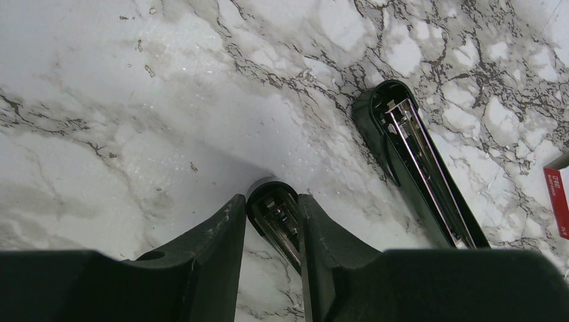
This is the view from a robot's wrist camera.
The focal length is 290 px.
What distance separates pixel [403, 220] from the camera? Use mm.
Its depth is about 198 mm.
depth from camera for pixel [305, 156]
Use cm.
Estimated at 17.3 cm.
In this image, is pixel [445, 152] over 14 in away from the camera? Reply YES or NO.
NO
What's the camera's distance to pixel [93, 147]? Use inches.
5.8 in from the camera.
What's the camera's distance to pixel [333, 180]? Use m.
It's about 0.181 m away.
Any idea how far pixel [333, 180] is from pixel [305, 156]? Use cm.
Best guess: 2.4 cm.
